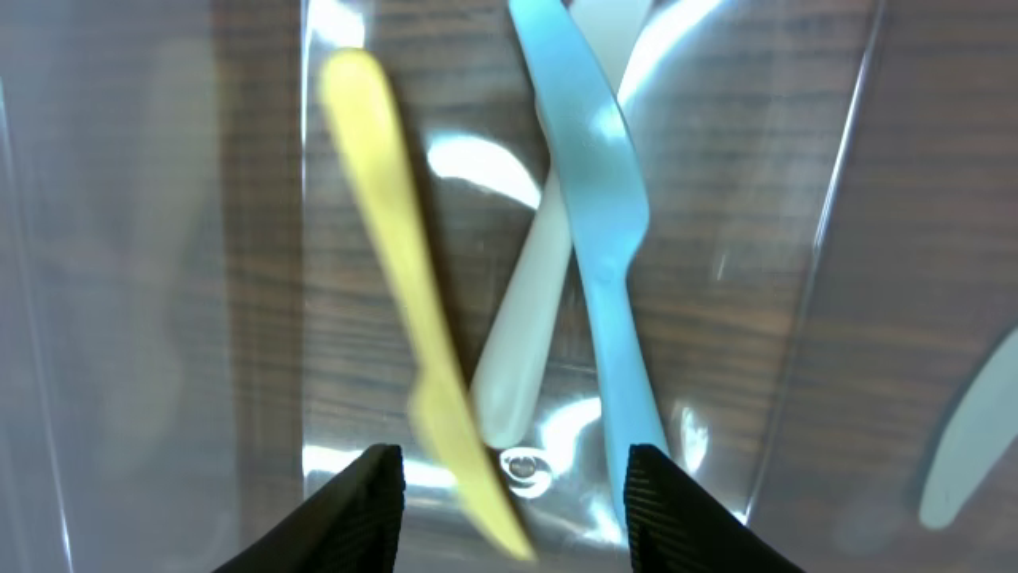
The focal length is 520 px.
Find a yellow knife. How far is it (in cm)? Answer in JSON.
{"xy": [358, 102], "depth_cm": 14.4}
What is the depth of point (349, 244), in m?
0.165
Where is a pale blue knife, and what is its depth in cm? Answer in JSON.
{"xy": [595, 161], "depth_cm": 12.4}
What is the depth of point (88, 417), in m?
0.191
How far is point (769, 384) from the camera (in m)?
0.167
